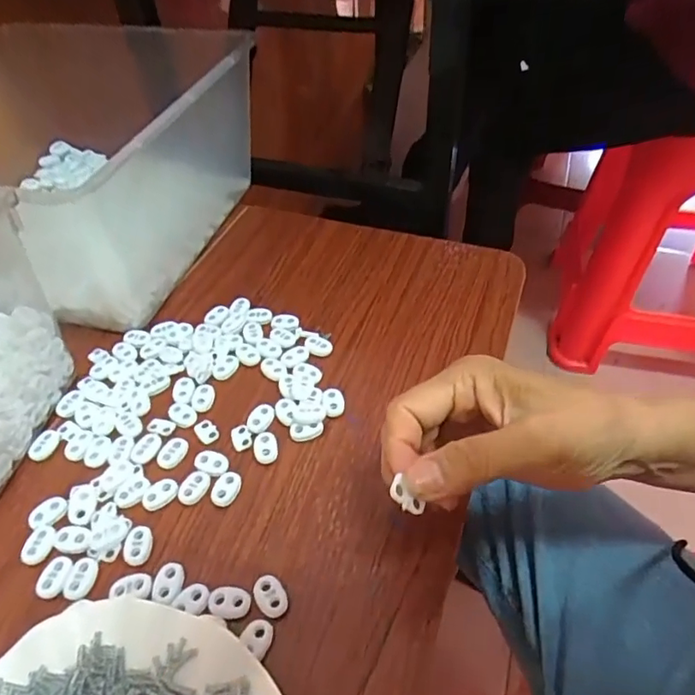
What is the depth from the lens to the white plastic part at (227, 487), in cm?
33.8
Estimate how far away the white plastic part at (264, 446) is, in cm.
35.7
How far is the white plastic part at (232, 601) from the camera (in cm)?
29.0
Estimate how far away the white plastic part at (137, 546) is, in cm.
31.4
